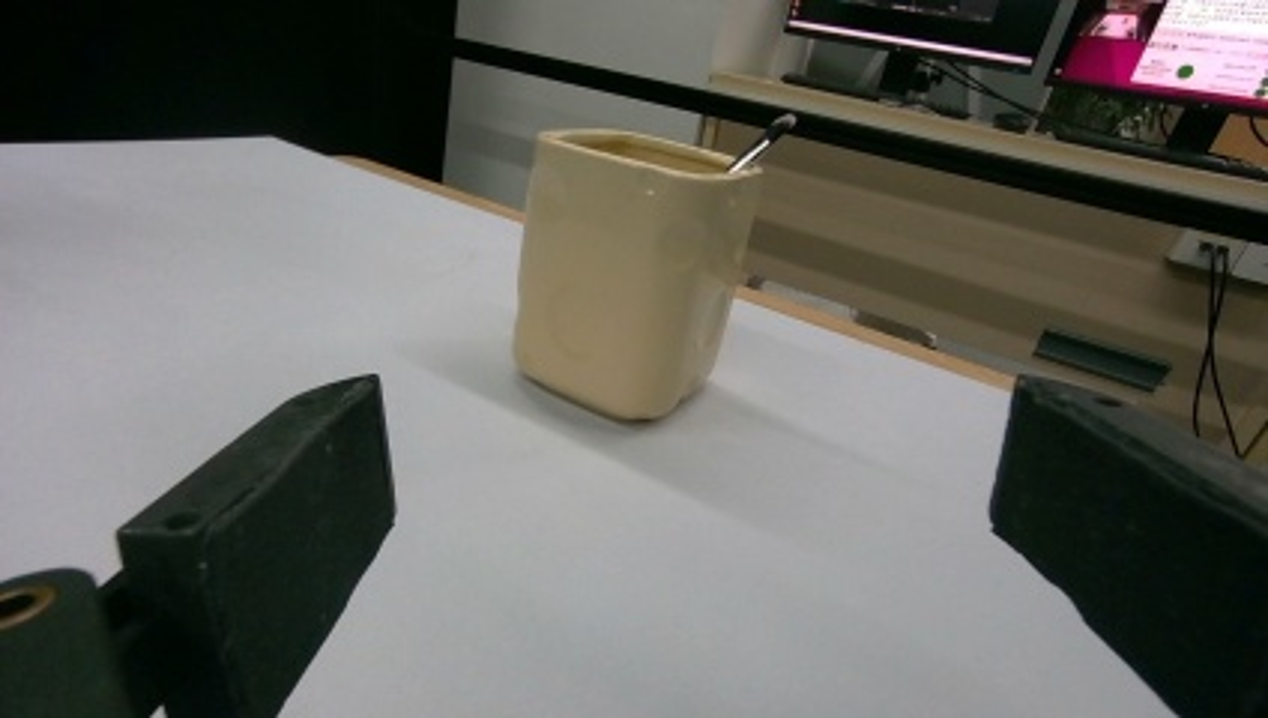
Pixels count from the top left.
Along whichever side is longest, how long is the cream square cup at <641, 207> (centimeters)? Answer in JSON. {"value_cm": 13.2}
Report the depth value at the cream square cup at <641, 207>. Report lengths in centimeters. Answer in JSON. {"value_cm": 24.0}
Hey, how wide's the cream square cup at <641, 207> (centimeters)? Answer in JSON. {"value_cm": 9.3}
